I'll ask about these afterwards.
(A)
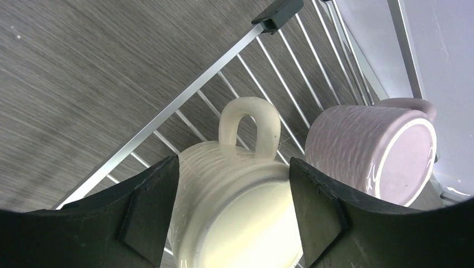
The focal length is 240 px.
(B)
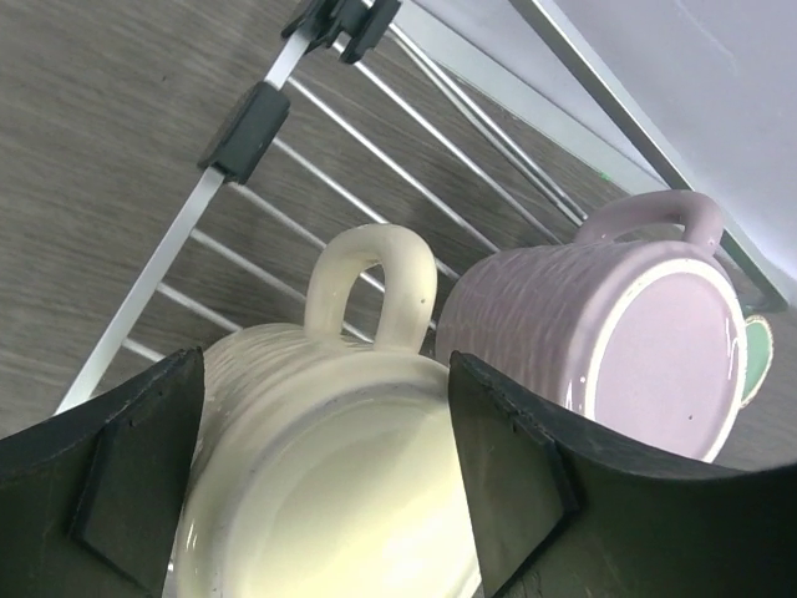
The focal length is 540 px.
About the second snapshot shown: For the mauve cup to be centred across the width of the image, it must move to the left.
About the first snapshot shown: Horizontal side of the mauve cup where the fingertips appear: left
